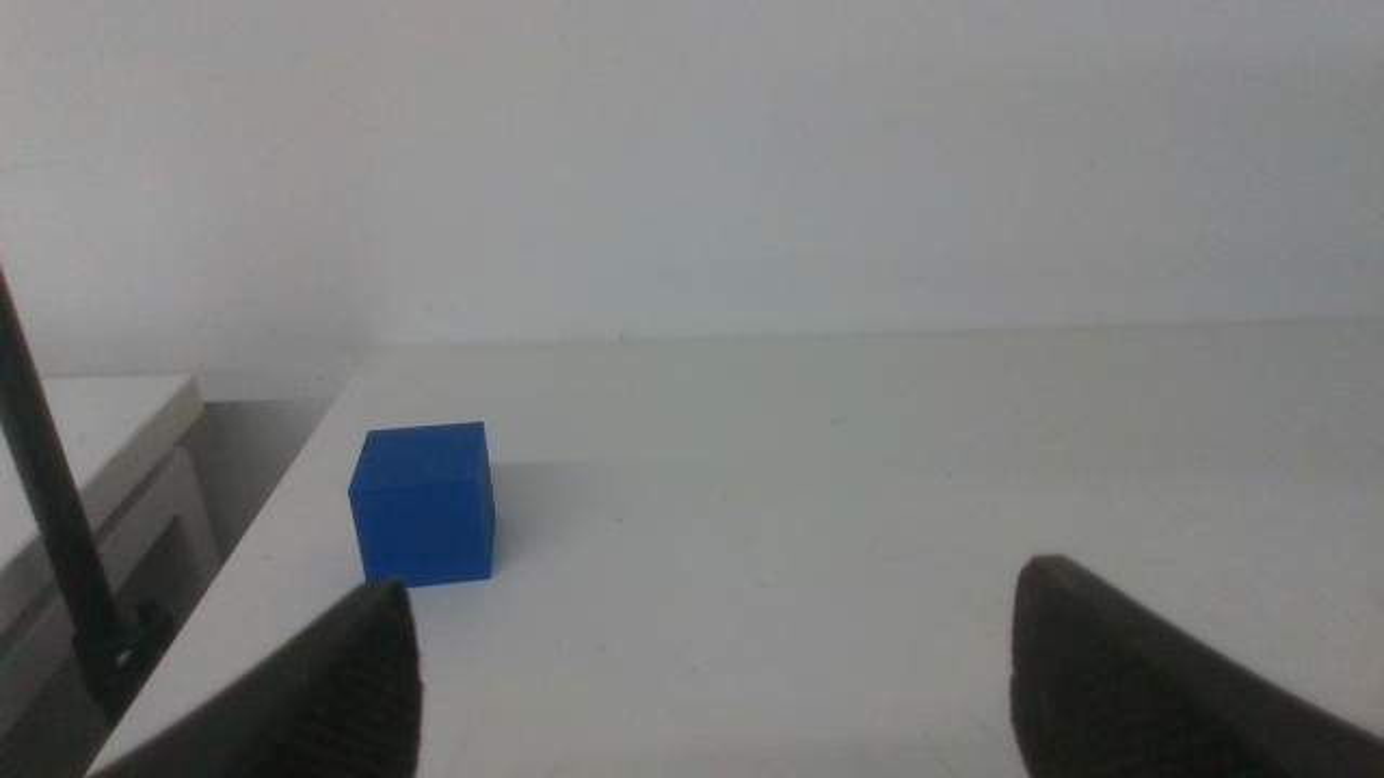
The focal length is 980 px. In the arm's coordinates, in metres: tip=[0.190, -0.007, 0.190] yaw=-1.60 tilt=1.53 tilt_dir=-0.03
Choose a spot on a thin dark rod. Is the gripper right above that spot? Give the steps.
Thin dark rod: at (52, 519)
Where the gripper would land: below the image
Gap right in the image ≈ -0.287 m
Gap up in the image ≈ 0.273 m
Image right, in the arm's axes = (cos(yaw), sin(yaw)) = (cos(-1.60), sin(-1.60)) = (-0.029, -1.000)
Image up, in the arm's axes = (-sin(yaw), cos(yaw)) = (1.000, -0.029)
Move = gap right * image right + gap up * image up = -0.287 * (-0.029, -1.000) + 0.273 * (1.000, -0.029) = (0.281, 0.279) m
Goal = tip + move = (0.190, -0.007) + (0.281, 0.279) = (0.471, 0.272) m
Length of the move = sqrt(0.281^2 + 0.279^2) = 0.396 m
Lined up (within 0.02 m)? 0.396 >= 0.02, so no
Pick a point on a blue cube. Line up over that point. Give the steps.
Blue cube: at (424, 504)
Where the gripper would land: below the image
Gap right in the image ≈ -0.118 m
Gap up in the image ≈ 0.252 m
Image right, in the arm's axes = (cos(yaw), sin(yaw)) = (cos(-1.60), sin(-1.60)) = (-0.029, -1.000)
Image up, in the arm's axes = (-sin(yaw), cos(yaw)) = (1.000, -0.029)
Move = gap right * image right + gap up * image up = -0.118 * (-0.029, -1.000) + 0.252 * (1.000, -0.029) = (0.255, 0.111) m
Goal = tip + move = (0.190, -0.007) + (0.255, 0.111) = (0.445, 0.104) m
Length of the move = sqrt(0.255^2 + 0.111^2) = 0.278 m
Already lined up (within 0.02 m)? 0.278 >= 0.02, so no
